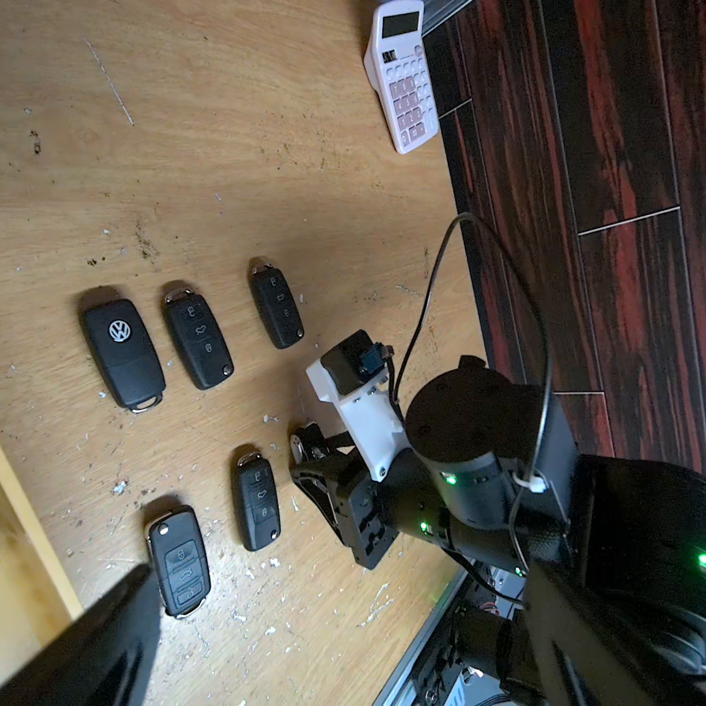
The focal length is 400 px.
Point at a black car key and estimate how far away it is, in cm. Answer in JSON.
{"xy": [176, 545], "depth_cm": 27.0}
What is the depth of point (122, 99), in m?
0.281
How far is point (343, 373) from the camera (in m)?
0.272
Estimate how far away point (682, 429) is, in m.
0.564
